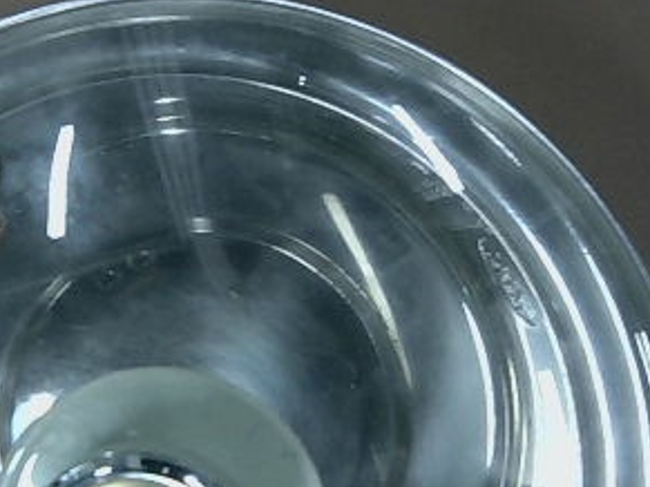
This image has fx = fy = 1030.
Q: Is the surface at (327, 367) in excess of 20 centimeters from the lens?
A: Yes
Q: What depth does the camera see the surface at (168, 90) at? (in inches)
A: 10.5
